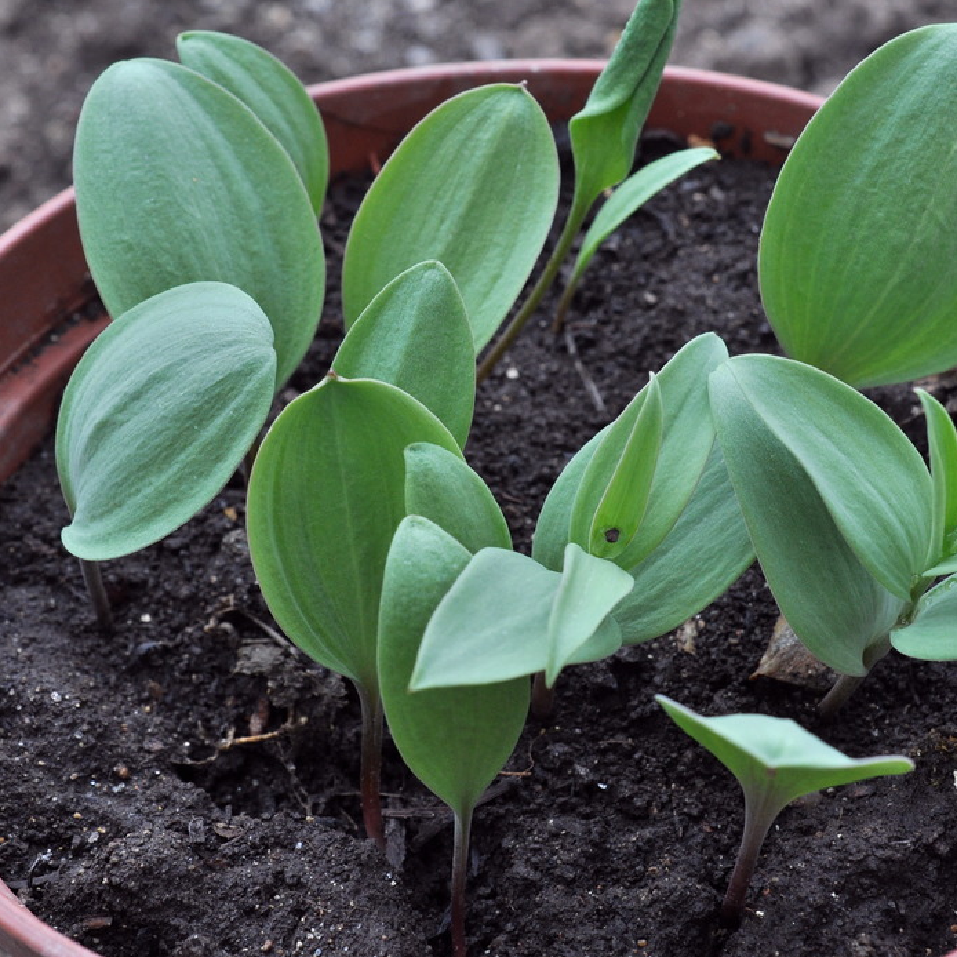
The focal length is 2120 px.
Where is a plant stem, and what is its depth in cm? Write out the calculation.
Pixel: (538, 287)
Opposite edges: (480, 384), (590, 196)
Size in pixels = √((590 - 480)² + (384 - 196)²) = 218 px
Actual size ≈ 3.3 cm
Distance from the camera = focal length · actual size / size in pixels = 2120 · 3.3 / 218 = 32.1 cm
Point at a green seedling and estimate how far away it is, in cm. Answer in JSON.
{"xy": [910, 535], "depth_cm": 26.3}
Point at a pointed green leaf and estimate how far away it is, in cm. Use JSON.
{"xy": [912, 208], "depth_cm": 28.7}
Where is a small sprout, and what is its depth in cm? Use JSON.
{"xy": [610, 128], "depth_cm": 30.4}
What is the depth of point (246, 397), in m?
0.266
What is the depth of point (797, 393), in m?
0.263
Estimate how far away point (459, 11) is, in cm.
51.0
